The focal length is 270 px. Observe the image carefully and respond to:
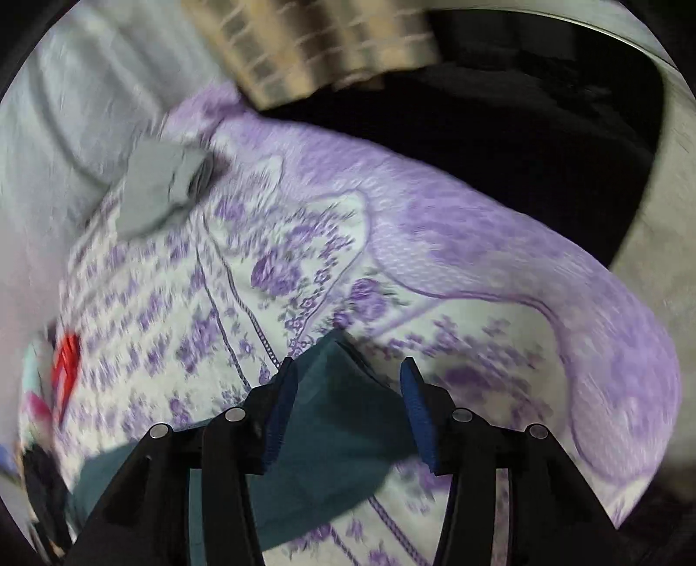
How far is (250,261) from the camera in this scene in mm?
267

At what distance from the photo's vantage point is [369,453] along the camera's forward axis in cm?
13.5

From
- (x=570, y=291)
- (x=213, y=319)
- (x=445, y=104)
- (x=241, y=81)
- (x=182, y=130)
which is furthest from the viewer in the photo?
(x=182, y=130)

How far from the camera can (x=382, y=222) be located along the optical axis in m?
0.21

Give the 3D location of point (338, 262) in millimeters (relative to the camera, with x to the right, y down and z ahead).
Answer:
(-9, -27, 215)

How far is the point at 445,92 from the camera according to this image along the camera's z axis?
0.34 metres

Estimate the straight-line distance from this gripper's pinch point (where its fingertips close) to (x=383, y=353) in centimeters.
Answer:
4.2

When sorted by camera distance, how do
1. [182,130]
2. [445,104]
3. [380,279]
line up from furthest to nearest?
[182,130], [445,104], [380,279]

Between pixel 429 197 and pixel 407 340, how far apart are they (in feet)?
0.39

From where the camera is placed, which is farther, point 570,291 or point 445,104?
point 445,104

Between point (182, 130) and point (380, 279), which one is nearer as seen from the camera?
point (380, 279)

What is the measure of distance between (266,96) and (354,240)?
0.28 metres

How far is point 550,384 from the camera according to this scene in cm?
11.4

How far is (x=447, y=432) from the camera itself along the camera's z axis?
0.07 metres

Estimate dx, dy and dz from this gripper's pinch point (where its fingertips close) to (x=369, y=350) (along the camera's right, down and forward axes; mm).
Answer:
(12, -1, 41)

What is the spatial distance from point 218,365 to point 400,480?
0.18 meters

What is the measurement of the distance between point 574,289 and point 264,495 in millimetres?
244

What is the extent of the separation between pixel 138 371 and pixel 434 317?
0.35 m

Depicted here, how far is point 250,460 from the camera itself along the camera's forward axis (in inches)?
2.48

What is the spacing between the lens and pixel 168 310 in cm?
29.0

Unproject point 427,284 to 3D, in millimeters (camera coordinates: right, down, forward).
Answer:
(53, -8, 177)

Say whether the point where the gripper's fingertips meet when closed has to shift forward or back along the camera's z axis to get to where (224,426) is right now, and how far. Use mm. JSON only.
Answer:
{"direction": "back", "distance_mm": 60}

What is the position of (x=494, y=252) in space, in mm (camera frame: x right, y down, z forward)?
(99, -30, 162)

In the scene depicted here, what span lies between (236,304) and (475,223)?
218 mm

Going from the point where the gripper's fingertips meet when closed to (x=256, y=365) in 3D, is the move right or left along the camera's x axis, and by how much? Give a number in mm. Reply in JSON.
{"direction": "left", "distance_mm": 75}

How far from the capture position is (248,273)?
25.8cm

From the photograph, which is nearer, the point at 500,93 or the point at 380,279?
the point at 380,279
